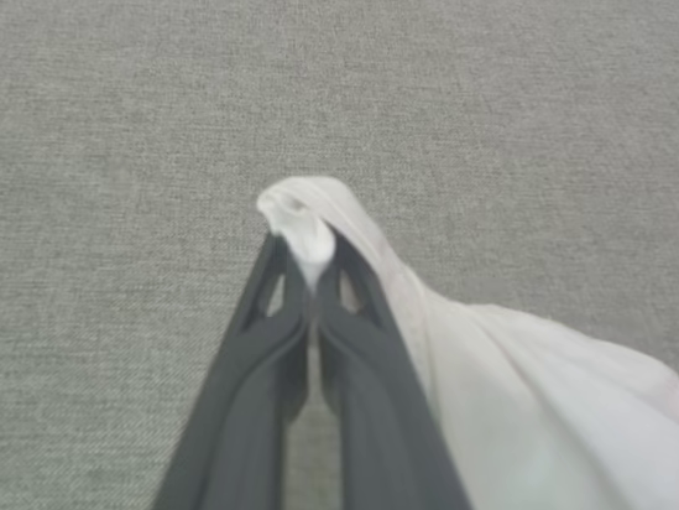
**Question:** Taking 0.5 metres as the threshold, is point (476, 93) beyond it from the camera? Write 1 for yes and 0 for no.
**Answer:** 0

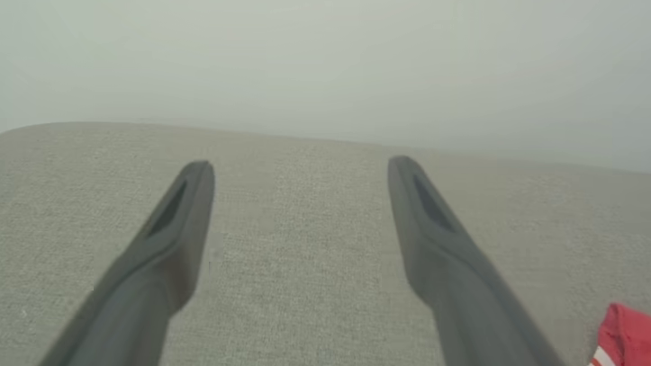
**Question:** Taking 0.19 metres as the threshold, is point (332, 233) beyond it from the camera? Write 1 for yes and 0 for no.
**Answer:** 1

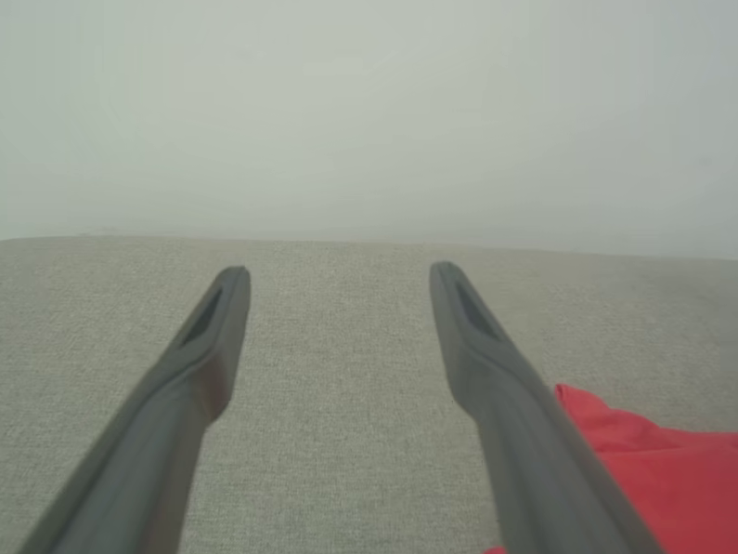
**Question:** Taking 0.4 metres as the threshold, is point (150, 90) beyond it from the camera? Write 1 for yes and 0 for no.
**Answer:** 1

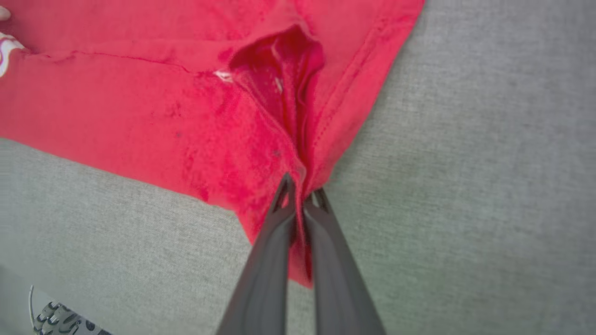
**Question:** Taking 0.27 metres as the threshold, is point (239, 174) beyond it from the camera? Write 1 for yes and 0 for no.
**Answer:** 0

